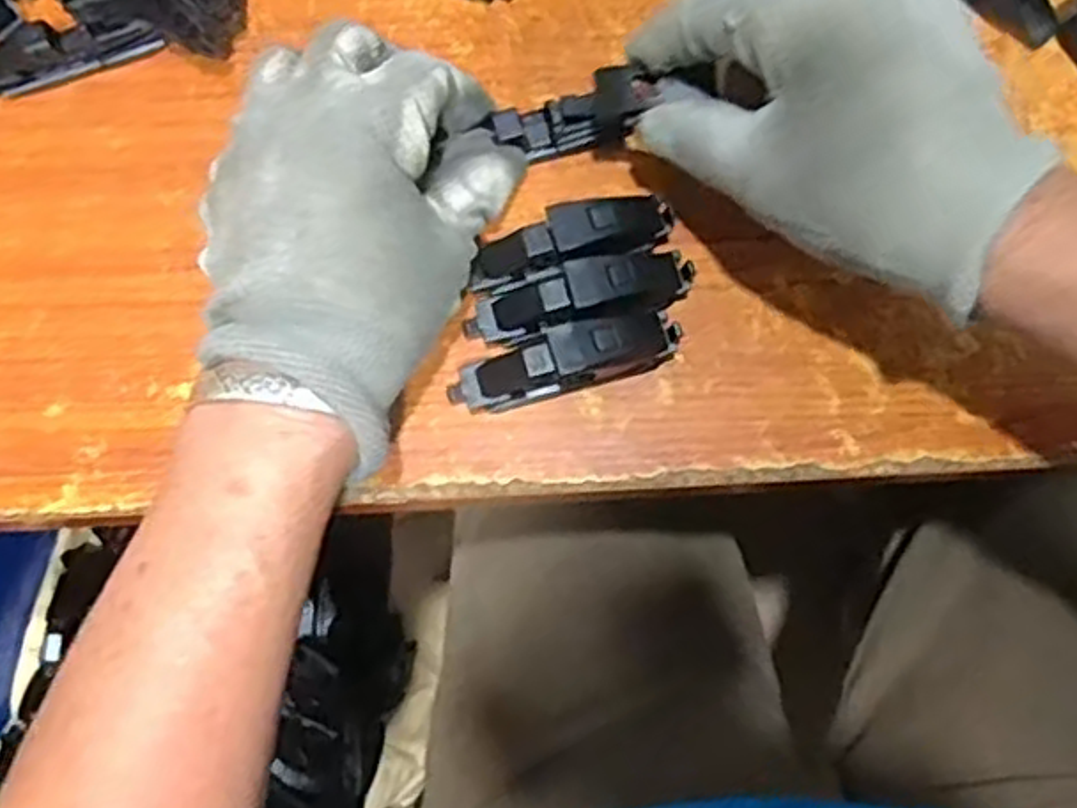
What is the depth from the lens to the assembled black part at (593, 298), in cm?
35.1
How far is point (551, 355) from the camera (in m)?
0.335
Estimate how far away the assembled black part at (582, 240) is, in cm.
35.5
